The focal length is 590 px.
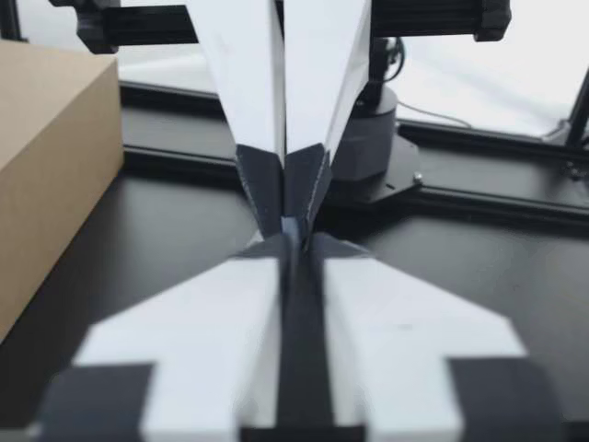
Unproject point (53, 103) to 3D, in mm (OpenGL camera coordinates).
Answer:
(-206, 91, -466)

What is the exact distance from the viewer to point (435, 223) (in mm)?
611

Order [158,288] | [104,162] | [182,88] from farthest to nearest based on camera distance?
1. [182,88]
2. [104,162]
3. [158,288]

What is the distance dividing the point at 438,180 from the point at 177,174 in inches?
11.64

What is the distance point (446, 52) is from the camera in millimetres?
879

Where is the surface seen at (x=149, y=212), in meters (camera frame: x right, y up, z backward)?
(-0.159, 0.006, -0.575)

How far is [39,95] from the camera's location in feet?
1.555

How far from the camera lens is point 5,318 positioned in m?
0.423

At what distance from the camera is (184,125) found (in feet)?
2.376

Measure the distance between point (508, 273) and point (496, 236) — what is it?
58mm

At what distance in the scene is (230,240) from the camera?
55.1 cm

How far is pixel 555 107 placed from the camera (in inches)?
31.45

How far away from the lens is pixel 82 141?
51.1 centimetres

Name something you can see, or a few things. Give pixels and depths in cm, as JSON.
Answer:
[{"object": "box", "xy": [46, 156], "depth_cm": 44.7}]

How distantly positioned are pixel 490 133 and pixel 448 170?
4.34 inches

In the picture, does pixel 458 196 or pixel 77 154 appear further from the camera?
pixel 458 196

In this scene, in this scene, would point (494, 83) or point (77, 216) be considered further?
point (494, 83)

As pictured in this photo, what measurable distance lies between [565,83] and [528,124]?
72 millimetres
